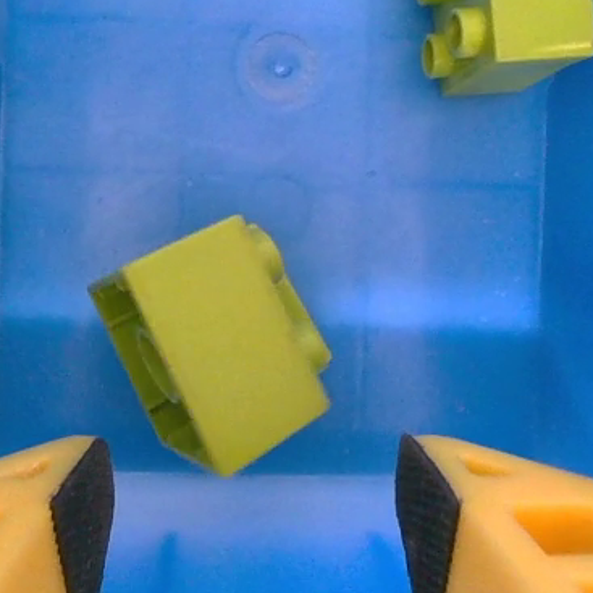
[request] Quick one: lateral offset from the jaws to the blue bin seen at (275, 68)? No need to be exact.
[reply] 5 millimeters right
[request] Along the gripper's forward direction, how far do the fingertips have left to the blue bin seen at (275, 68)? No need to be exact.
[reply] Approx. 78 millimeters
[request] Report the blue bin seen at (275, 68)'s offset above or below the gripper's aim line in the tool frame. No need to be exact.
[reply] 42 millimeters up
